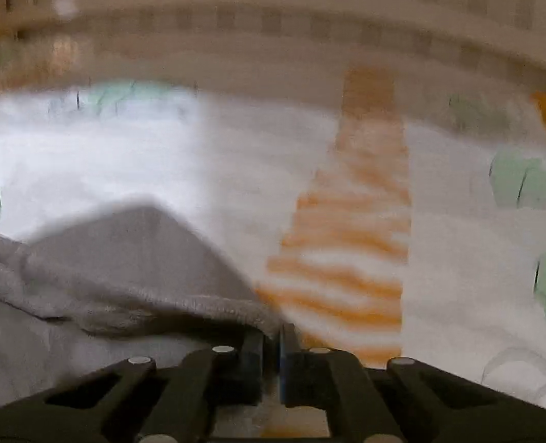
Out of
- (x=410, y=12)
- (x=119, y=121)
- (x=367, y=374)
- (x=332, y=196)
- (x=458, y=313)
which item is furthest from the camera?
(x=410, y=12)

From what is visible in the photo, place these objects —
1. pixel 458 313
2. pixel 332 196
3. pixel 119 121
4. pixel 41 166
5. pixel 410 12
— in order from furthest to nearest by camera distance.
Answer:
pixel 410 12 > pixel 119 121 > pixel 41 166 > pixel 332 196 > pixel 458 313

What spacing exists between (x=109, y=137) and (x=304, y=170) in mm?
255

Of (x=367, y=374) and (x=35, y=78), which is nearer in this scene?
(x=367, y=374)

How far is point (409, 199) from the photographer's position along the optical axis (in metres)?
0.348

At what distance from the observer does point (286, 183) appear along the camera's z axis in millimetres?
365

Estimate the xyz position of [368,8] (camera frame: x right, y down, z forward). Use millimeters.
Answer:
(216, -489, 758)

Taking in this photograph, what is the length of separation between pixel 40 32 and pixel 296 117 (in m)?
1.043

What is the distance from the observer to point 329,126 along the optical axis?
51.4cm

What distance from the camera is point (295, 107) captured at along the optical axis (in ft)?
1.855

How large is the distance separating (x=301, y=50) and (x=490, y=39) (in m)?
0.442

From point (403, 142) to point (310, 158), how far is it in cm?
15.8

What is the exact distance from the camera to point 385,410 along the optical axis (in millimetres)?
64

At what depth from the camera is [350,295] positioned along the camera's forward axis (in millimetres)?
244

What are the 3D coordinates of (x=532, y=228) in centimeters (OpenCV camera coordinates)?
(25.5, 0.3, 31.4)

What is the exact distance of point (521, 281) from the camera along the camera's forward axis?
249mm

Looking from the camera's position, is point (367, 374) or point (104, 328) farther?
point (104, 328)

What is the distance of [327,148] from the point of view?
444 mm

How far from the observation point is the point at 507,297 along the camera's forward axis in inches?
9.33

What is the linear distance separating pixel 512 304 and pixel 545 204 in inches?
8.55

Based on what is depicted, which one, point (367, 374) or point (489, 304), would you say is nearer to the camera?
point (367, 374)

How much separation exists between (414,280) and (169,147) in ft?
0.992

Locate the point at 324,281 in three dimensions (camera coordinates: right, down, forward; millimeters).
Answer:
(35, 40, 254)
